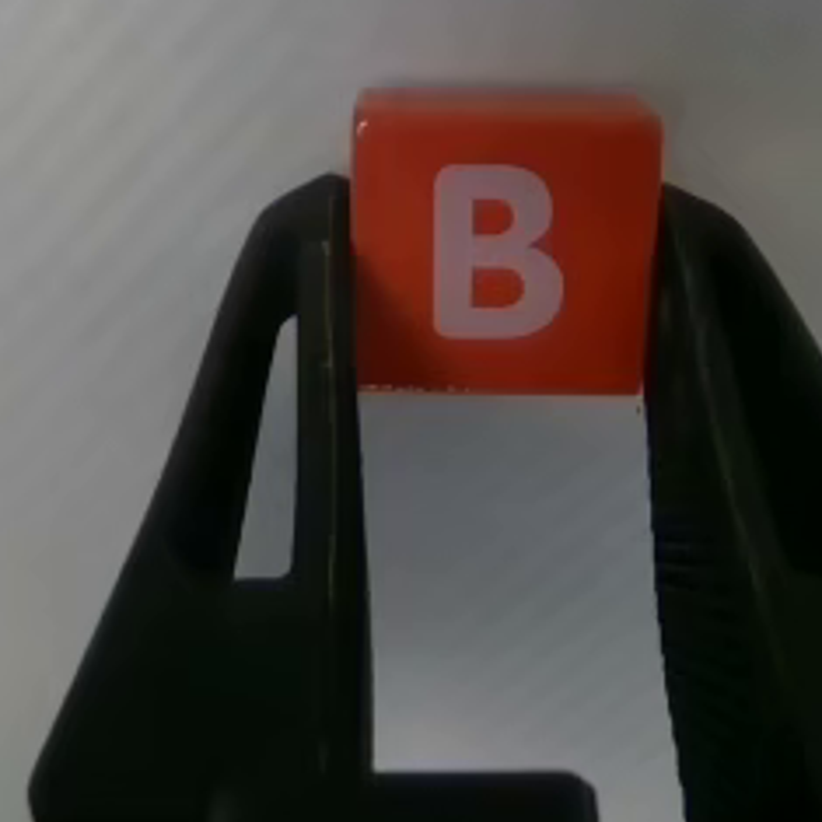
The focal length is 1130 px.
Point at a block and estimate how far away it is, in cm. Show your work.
Location: (501, 176)
Edge pixels: (354, 237), (651, 244)
Size in the image = √((651 - 354)² + (244 - 237)²) = 297 px
Physical size ≈ 3.0 cm
Depth = focal length × physical size / size in the image = 1130 × 3.0 / 297 = 11.4 cm
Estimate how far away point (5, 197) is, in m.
0.131
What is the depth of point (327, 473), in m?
0.087
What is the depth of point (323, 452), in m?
0.089
